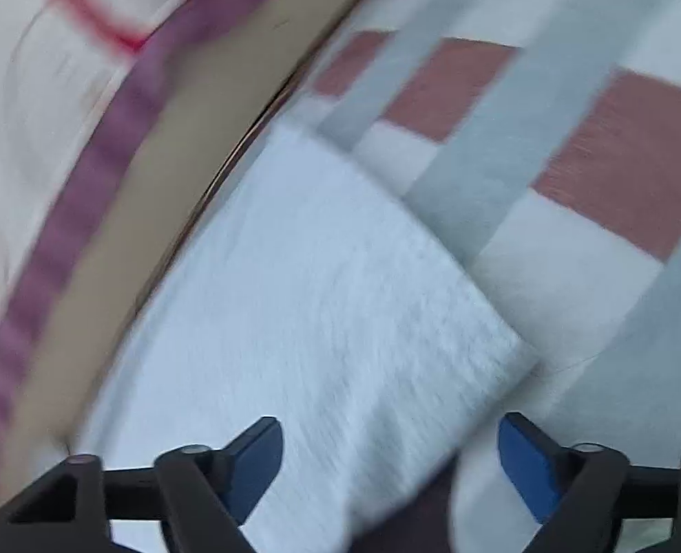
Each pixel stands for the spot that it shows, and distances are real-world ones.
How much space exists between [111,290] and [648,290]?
45.3 centimetres

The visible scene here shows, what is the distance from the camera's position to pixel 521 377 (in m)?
0.154

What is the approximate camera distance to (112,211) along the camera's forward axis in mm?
428

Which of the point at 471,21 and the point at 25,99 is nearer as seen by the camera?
the point at 471,21

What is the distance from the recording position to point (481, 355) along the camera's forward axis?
6.52 inches

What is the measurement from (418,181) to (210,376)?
17.1cm

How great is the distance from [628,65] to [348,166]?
16.6 centimetres

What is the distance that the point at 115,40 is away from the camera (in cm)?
34.6

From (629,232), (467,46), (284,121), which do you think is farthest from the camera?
(284,121)

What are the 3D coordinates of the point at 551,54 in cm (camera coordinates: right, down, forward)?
(9.7, -10.7, 21.0)

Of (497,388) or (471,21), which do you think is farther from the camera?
(471,21)

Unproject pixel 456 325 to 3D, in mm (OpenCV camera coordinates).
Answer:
(42, 18, 181)

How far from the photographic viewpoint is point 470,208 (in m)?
0.206

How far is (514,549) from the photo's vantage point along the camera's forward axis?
0.421 ft

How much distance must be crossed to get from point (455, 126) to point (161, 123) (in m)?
0.284

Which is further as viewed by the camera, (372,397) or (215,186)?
(215,186)

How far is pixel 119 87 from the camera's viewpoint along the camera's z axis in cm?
37.8

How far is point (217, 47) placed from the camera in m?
0.405

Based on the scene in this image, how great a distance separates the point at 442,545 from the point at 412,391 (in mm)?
58

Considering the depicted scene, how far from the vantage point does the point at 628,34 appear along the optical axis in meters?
0.180

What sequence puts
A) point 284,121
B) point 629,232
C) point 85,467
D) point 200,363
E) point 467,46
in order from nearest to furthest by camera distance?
point 85,467
point 629,232
point 467,46
point 200,363
point 284,121

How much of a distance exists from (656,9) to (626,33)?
0.021 m

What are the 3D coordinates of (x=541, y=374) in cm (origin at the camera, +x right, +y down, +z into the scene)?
(6.3, 3.1, 15.0)
